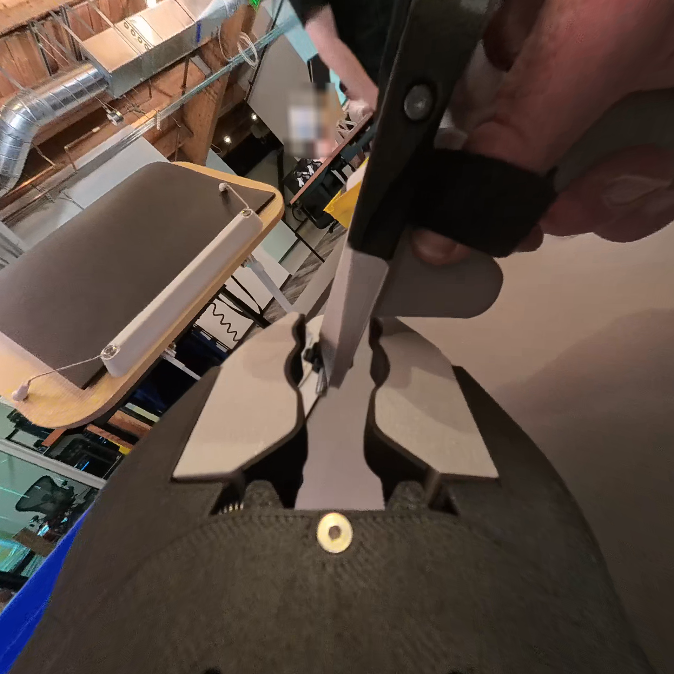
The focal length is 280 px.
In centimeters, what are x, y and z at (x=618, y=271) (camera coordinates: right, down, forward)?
(15.8, -3.7, 15.9)

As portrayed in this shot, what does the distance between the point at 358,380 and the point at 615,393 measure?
0.597 feet

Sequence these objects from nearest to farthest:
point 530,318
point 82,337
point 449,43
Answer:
1. point 449,43
2. point 530,318
3. point 82,337

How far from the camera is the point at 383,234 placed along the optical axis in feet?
0.268

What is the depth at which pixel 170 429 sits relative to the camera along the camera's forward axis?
0.072 meters

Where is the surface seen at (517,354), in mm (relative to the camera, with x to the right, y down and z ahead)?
(109, 10, 170)

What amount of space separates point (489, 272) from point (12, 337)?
0.400 meters

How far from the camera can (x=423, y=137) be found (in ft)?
0.222

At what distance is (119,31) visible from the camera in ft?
8.321

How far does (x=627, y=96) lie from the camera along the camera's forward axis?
0.242ft

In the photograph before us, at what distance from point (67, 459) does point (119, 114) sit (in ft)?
16.669

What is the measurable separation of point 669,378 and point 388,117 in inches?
5.87

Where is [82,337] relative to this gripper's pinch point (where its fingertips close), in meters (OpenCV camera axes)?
(-0.235, 0.011, 0.118)

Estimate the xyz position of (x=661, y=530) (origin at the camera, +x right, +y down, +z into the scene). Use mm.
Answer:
(107, 64, 93)

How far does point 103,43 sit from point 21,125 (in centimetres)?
102.1

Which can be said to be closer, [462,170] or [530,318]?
[462,170]

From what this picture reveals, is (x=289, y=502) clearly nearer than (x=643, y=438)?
No

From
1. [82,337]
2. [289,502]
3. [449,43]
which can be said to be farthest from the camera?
[82,337]

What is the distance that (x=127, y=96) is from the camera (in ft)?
10.798

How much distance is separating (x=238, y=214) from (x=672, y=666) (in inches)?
14.89

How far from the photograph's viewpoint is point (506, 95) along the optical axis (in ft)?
0.226

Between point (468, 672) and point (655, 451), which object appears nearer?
point (468, 672)

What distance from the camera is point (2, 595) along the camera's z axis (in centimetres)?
308.3

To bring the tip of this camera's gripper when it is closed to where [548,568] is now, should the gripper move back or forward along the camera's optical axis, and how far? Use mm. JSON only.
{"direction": "back", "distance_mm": 95}

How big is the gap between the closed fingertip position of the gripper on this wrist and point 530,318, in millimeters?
129

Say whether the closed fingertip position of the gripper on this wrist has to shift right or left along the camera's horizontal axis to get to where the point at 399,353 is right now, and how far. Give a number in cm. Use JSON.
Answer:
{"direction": "right", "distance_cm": 2.1}

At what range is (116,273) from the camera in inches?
11.86
